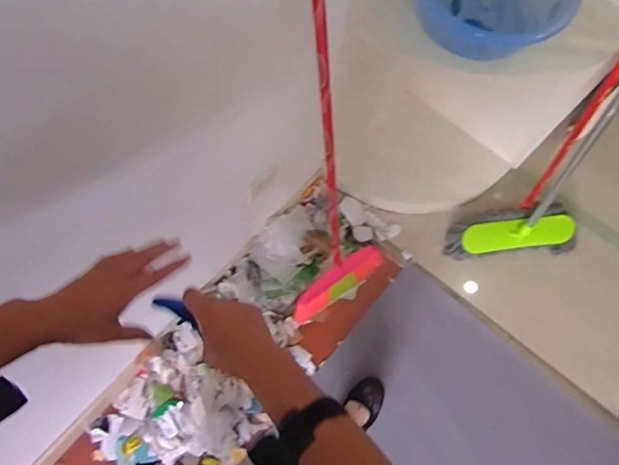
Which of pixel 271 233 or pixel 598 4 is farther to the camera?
pixel 271 233

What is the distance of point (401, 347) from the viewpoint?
1580 millimetres

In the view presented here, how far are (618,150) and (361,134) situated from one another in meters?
0.87

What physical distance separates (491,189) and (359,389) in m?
0.87

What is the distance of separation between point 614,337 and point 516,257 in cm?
39.1

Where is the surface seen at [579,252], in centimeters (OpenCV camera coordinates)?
(92.8, 6.8, 161.4)

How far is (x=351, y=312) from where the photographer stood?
4.951 feet

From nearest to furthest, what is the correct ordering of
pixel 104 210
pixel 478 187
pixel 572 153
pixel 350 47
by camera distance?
1. pixel 104 210
2. pixel 350 47
3. pixel 572 153
4. pixel 478 187

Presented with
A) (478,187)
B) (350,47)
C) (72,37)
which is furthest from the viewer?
(478,187)

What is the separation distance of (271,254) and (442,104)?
0.80 meters

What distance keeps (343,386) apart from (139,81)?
3.616ft

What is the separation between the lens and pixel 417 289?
155.9 centimetres

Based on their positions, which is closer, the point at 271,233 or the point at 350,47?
the point at 350,47

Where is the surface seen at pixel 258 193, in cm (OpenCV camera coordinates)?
(-13.4, -10.3, 124.5)

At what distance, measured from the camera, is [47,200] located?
1.917 feet

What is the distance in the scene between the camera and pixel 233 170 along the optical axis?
1.10m

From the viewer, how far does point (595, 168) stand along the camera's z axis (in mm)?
1628

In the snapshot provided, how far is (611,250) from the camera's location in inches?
62.52

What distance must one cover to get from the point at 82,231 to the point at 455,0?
86.9 cm

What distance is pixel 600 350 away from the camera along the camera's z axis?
4.954 feet

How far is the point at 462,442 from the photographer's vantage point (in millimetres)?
1447

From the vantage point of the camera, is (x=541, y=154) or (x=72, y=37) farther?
(x=541, y=154)

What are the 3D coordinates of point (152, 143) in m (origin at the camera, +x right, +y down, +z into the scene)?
(-0.211, -0.120, 0.634)
